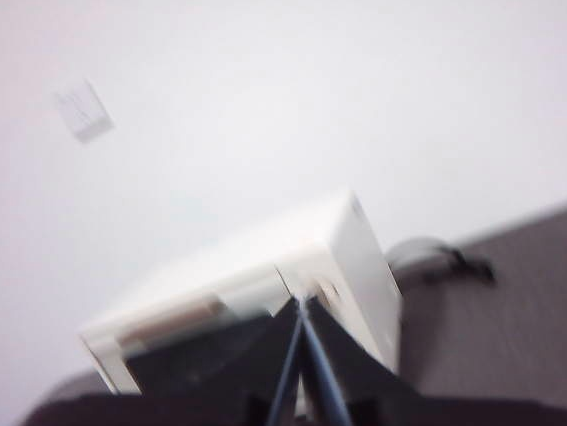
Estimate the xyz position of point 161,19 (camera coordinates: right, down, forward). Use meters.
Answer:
(-0.209, -0.334, 0.798)

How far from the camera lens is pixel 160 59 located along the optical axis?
82.1 cm

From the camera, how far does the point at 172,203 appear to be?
911mm

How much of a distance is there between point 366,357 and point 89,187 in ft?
3.073

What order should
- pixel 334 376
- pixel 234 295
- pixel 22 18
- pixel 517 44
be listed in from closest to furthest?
pixel 334 376, pixel 234 295, pixel 517 44, pixel 22 18

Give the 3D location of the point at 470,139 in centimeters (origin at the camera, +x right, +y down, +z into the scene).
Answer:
(31.9, -12.6, 75.9)

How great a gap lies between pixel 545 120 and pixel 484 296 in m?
0.322

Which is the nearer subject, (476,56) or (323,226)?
(323,226)

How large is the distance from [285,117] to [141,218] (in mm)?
366

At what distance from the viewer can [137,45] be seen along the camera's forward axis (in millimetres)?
820

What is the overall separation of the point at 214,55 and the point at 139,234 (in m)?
0.394

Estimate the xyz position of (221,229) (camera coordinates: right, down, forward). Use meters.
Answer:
(-0.124, 0.033, 0.909)

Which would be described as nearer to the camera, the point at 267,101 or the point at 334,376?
the point at 334,376

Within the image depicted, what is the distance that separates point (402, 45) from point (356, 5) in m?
0.098

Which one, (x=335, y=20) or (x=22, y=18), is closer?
(x=335, y=20)

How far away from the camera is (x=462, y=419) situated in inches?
2.11

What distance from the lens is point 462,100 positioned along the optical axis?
74.3 cm

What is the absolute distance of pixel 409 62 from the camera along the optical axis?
0.741 m

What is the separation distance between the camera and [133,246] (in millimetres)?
961

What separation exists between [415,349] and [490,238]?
12.53 inches

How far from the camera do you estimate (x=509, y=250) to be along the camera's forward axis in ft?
2.368

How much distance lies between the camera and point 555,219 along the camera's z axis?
29.45 inches

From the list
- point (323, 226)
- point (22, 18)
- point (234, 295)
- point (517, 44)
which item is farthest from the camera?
point (22, 18)
